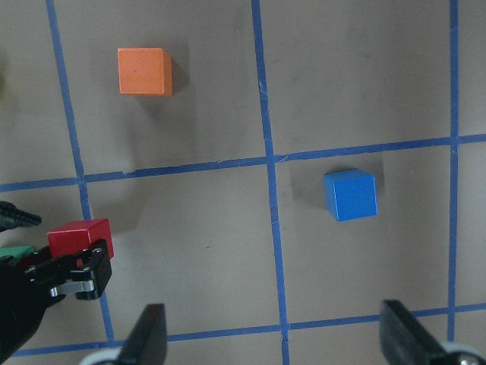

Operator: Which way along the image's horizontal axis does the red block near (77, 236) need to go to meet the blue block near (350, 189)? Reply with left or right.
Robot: right
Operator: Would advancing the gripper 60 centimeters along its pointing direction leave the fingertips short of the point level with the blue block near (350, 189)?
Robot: no
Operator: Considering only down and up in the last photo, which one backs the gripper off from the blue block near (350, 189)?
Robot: down
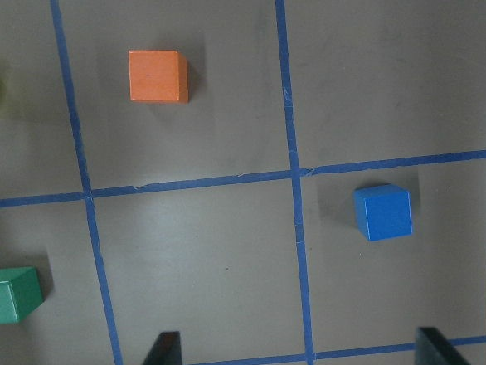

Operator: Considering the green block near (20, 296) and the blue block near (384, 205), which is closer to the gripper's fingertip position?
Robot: blue block
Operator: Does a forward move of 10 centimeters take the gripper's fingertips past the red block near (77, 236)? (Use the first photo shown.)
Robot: no
